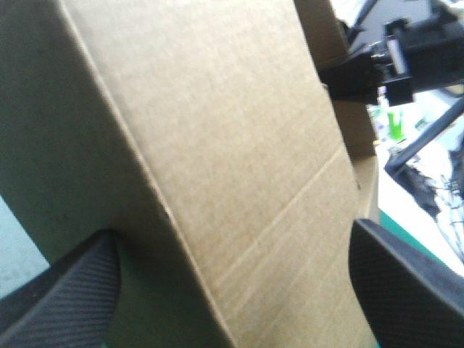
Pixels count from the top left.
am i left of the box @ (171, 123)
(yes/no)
No.
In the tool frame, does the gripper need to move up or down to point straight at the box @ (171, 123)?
Up.
